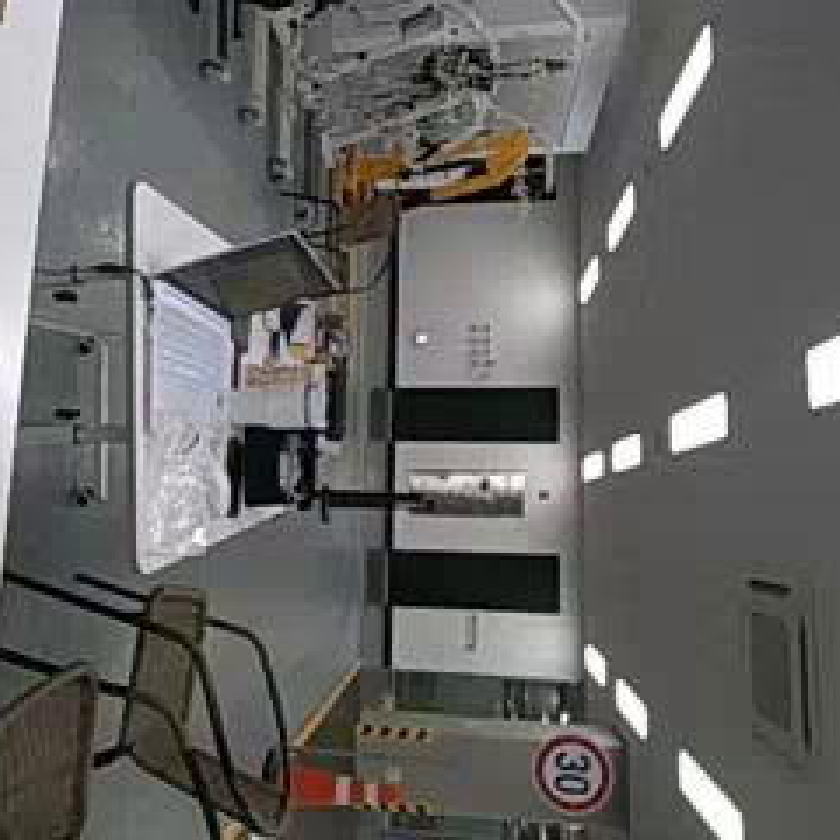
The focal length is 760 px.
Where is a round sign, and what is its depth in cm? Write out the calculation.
Pixel: (572, 764)
Edges: (537, 775), (610, 775)
Span in the image = 610 - 537 = 73 px
Physical span ~ 42.4 cm
Depth = focal length * physical span / span in the image = 760 * 42.4 / 73 = 441.4 cm
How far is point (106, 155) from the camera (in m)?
2.618
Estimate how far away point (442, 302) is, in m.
10.571
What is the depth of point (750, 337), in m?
4.224
